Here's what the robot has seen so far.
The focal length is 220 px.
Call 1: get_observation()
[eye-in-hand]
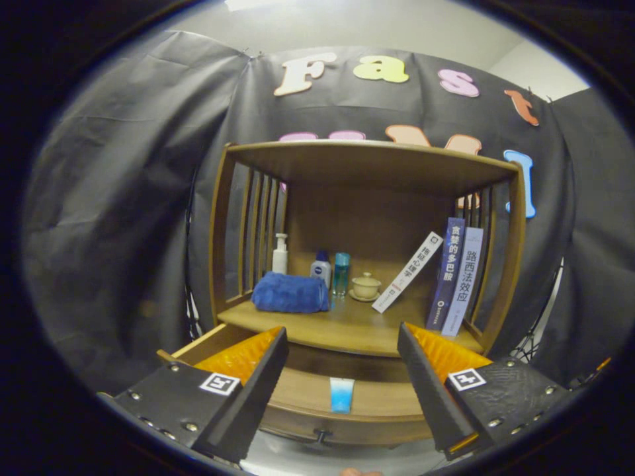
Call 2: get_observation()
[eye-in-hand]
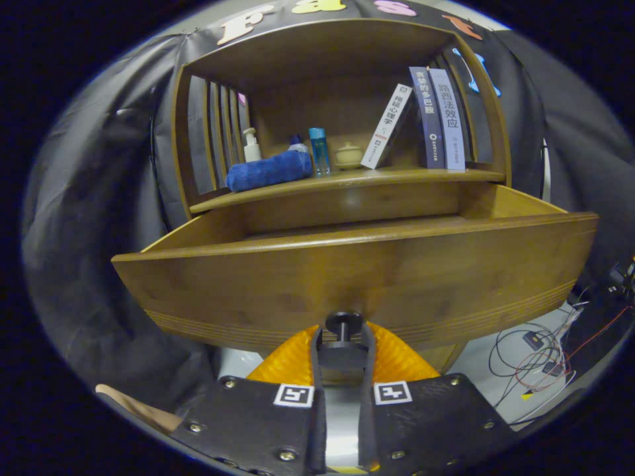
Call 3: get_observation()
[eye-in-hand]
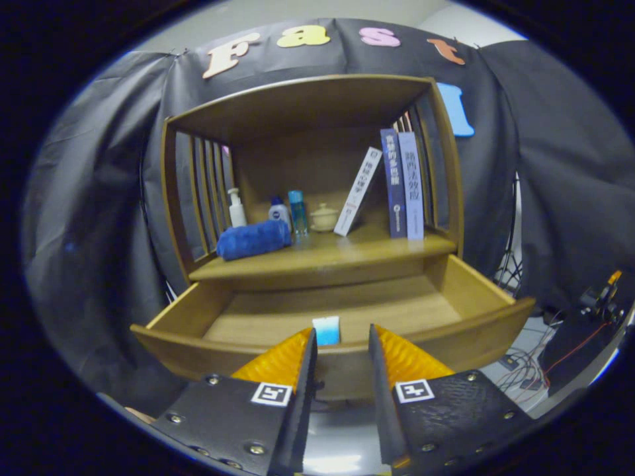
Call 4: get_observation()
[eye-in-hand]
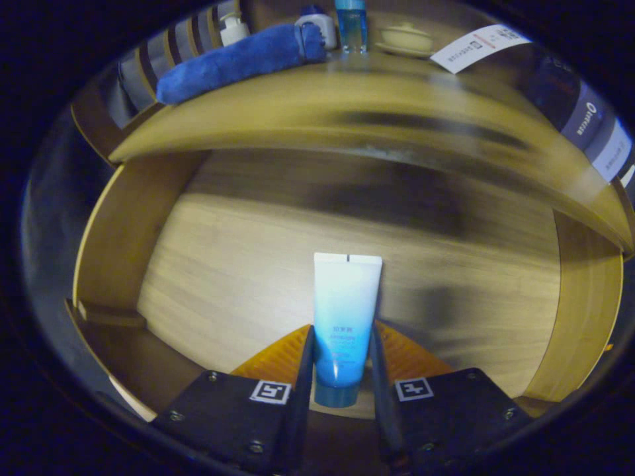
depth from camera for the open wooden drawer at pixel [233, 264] 19.6 centimetres.
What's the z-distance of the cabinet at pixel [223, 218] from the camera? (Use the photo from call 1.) 39.7 centimetres.
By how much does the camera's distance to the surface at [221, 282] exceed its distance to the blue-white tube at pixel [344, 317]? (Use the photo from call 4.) 6.9 centimetres.
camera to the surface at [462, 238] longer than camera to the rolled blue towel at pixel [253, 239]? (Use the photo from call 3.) No.
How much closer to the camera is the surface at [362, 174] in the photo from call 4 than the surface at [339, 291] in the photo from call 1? 37.4 centimetres.
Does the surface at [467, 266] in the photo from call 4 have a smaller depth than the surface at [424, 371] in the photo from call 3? No.
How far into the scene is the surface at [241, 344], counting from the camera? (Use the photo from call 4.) 16.8 centimetres.
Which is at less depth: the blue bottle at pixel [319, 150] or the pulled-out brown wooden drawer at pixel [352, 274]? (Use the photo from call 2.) The pulled-out brown wooden drawer.
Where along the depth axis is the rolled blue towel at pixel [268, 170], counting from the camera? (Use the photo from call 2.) 37.9 centimetres.
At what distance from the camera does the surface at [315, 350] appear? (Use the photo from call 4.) 12.5 centimetres.
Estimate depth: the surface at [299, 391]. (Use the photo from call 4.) 6.6 centimetres.
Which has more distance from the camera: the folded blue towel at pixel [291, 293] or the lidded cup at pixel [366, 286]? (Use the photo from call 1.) The lidded cup.
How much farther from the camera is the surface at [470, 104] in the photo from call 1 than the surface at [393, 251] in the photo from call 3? 19.9 centimetres.
